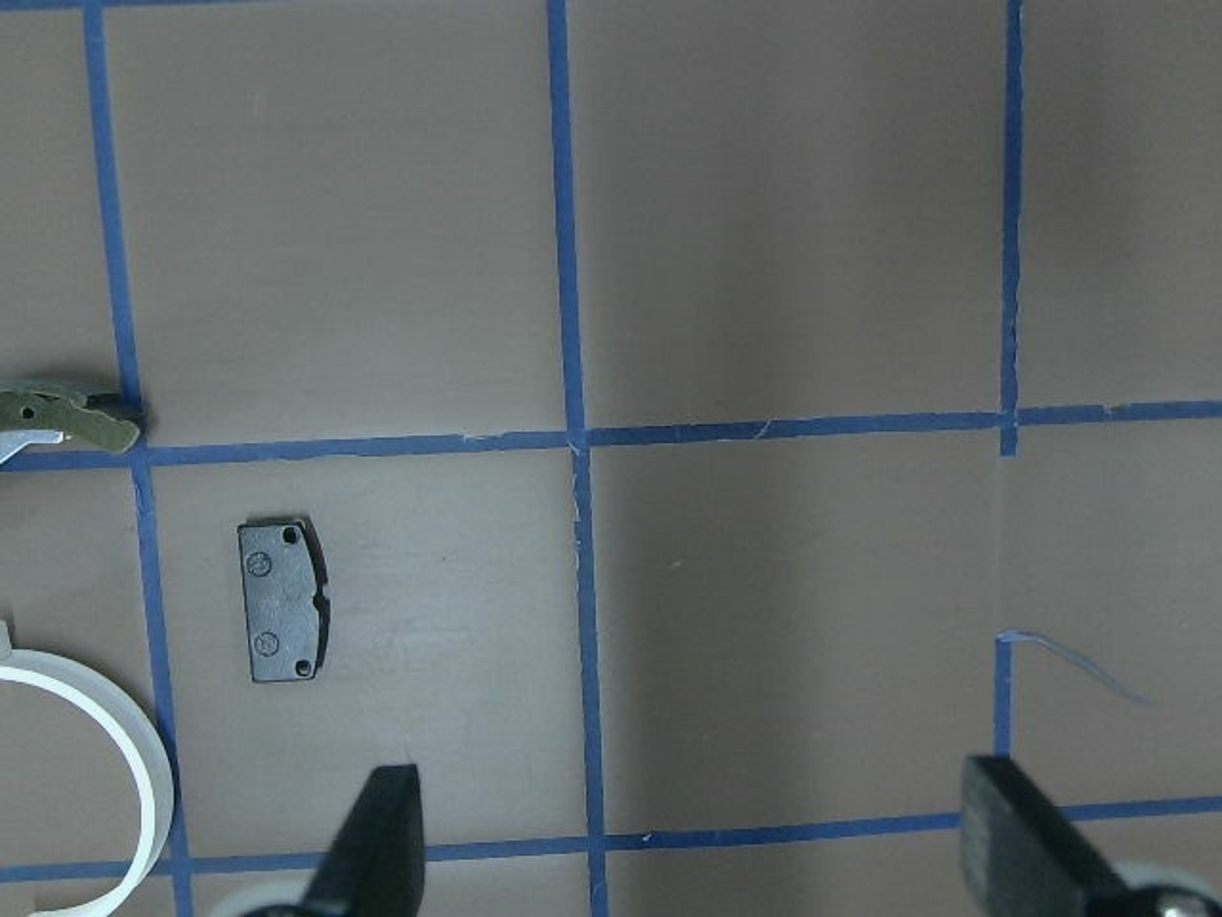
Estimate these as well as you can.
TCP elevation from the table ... 13.3 in
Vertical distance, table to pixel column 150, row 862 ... 0.7 in
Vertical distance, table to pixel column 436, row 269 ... 0.0 in
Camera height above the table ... 19.3 in
